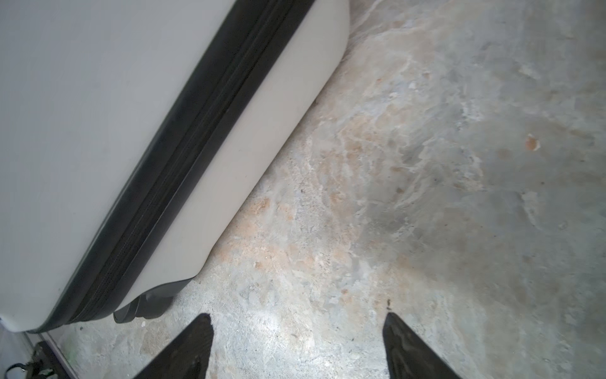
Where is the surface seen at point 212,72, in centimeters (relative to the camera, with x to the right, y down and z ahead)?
(-4.5, -7.0, 12.1)

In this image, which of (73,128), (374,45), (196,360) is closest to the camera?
(196,360)

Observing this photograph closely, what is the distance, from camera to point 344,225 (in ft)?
0.645

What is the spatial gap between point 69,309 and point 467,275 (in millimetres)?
285

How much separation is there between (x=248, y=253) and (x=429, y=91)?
0.741ft

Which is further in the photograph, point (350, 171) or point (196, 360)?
point (350, 171)

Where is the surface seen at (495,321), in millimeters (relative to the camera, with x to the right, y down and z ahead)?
(137, 73, 142)

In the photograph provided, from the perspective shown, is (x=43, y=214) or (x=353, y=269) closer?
(x=43, y=214)

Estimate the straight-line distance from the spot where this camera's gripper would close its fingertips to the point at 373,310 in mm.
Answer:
110

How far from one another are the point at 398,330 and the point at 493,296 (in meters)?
0.120

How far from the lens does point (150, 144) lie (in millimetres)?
123

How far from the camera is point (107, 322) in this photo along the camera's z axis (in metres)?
0.337

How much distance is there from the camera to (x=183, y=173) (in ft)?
0.475

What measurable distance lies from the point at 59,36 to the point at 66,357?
1.718 feet

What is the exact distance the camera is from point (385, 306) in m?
0.172

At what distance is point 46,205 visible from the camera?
11.3cm

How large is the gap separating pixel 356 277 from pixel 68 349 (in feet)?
1.725

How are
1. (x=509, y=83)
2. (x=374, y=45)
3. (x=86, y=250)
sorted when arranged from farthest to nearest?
(x=374, y=45), (x=509, y=83), (x=86, y=250)

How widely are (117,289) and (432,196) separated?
257 mm

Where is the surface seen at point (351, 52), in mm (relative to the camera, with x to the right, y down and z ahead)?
(62, -148, 222)

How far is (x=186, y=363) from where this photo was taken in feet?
0.230

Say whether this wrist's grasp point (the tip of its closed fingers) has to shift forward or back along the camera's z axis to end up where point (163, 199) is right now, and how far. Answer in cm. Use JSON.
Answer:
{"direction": "forward", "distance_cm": 5.2}

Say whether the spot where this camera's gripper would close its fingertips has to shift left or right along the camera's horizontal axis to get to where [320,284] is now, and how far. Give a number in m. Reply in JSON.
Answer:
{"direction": "right", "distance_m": 0.027}

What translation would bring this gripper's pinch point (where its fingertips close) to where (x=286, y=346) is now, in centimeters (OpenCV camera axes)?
(-0.4, 7.6, 10.8)

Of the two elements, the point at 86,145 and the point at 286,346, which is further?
the point at 286,346

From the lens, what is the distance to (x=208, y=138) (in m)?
0.142

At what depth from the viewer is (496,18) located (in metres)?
0.170
